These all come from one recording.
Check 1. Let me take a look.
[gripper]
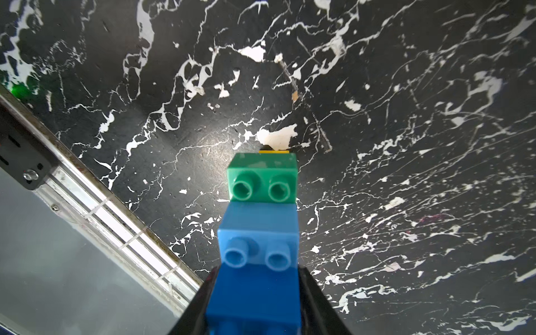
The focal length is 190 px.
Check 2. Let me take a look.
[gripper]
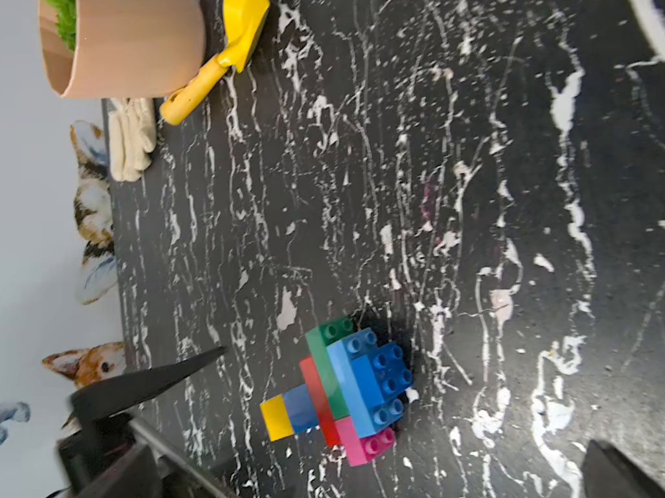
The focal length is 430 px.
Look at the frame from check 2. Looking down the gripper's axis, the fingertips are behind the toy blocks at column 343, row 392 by 158 millimetres.
